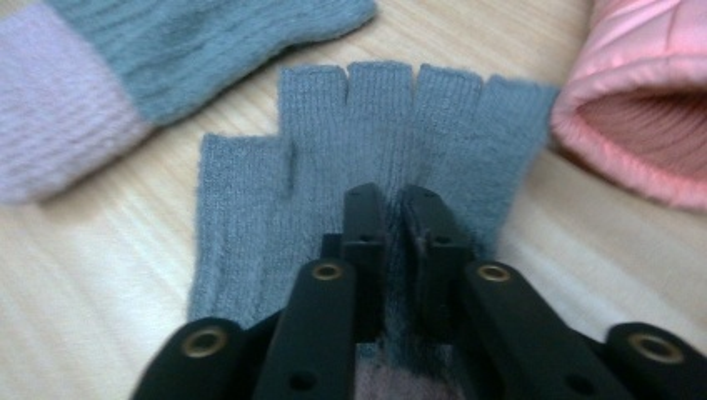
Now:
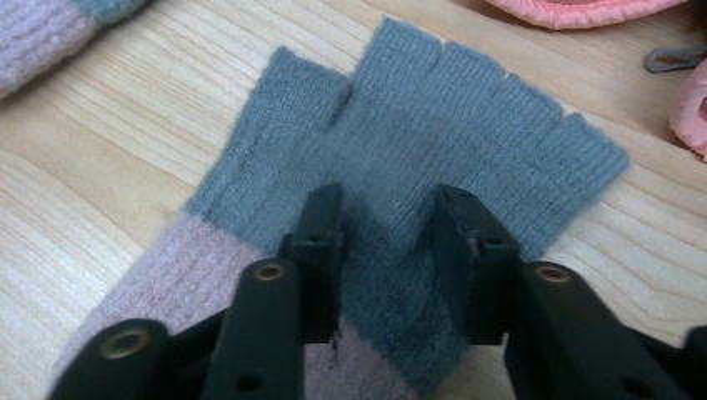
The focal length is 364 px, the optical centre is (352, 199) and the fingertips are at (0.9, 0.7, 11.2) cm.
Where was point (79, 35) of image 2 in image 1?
[133, 138]
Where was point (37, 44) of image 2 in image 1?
[90, 148]
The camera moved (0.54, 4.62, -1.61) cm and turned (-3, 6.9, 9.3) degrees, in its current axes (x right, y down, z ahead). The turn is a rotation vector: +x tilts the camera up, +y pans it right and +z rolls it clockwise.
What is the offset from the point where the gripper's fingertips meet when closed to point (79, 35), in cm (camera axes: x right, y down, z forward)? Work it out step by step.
In image 1: (133, 138)
Lens distortion: small
With the camera's turn undone = (133, 138) rotated by (3, -6.9, -9.3) degrees = (57, 156)
Shift in y = 156 - 35 = 121 px
Pixels from centre = 156 - 199 = -43 px
Depth = (focal length · move down - pixels from centre · move ahead) / shift = (364 · 4.62 - (-43) · (-1.61)) / 121 = (1681.68 - 69.23) / 121 = 1612.45 / 121 = 13.3 cm
Right of the camera ≈ -10.1 cm
Down from the camera ≈ -6.1 cm
From the fingertips = (right, down, depth) - fingertips = (-10.1, -6.1, 13.3) - (0.9, 0.7, 11.2) = (-11.0, -6.8, 2.1) cm
Between the fingers? no
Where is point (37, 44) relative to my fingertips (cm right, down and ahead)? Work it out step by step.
In image 1: (90, 148)
Lens distortion: small
With the camera's turn undone = (90, 148) rotated by (3, -6.9, -9.3) degrees = (8, 174)
Shift in y = 174 - 44 = 130 px
Pixels from centre = 174 - 199 = -25 px
Depth = (focal length · move down - pixels from centre · move ahead) / shift = (364 · 4.62 - (-25) · (-1.61)) / 130 = (1681.68 - 40.25) / 130 = 1641.43 / 130 = 12.6 cm
Right of the camera = (x - centre x) · depth / focal length = (37 - 352) · 12.6 / 364 = -10.9 cm
Down from the camera = (y - centre y) · depth / focal length = (44 - 199) · 12.6 / 364 = -5.4 cm
From the fingertips = (right, down, depth) - fingertips = (-10.9, -5.4, 12.6) - (0.9, 0.7, 11.2) = (-11.8, -6.1, 1.4) cm
Between the fingers? no
